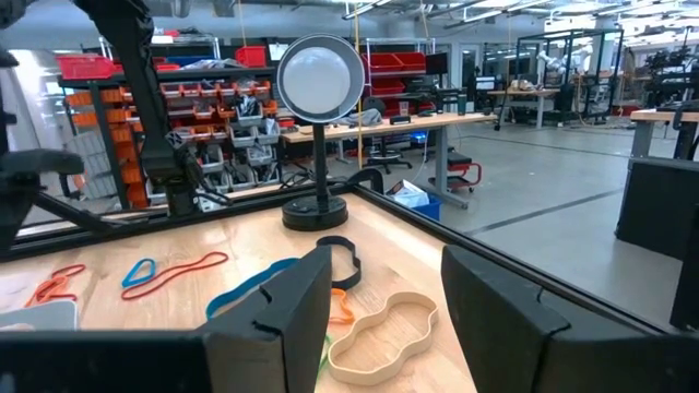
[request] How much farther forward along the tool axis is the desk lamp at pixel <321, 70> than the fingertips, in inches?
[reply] 16.8 in.
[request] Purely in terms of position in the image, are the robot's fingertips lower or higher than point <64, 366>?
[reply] Higher.
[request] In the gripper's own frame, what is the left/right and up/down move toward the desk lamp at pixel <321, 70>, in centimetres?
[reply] Left by 5.2 cm and up by 4.8 cm.
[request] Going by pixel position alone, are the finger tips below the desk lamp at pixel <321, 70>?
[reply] Yes.
